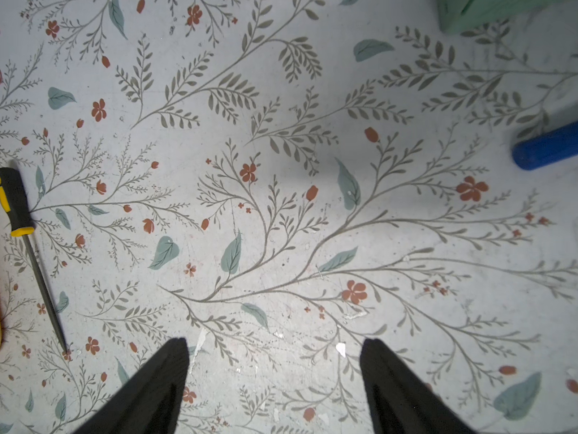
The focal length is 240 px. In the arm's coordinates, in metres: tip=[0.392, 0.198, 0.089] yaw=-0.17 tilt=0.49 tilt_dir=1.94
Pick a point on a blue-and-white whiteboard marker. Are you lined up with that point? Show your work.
Blue-and-white whiteboard marker: pixel (538, 152)
Going straight down, the gripper lands at: (308, 282)
Error right in the image ~ 0.120 m
Error up in the image ~ 0.079 m
Image right, in the arm's axes = (cos(yaw), sin(yaw)) = (cos(-0.17), sin(-0.17)) = (0.986, -0.169)
Image up, in the arm's axes = (-sin(yaw), cos(yaw)) = (0.169, 0.986)
Move = error right * image right + error up * image up = 0.120 * (0.986, -0.169) + 0.079 * (0.169, 0.986) = (0.132, 0.058) m
Target = tip + move = (0.392, 0.198) + (0.132, 0.058) = (0.524, 0.256) m
Distance to move = sqrt(0.132**2 + 0.058**2) = 0.144 m
Lined up (within 0.02 m)? 0.144 >= 0.02, so no
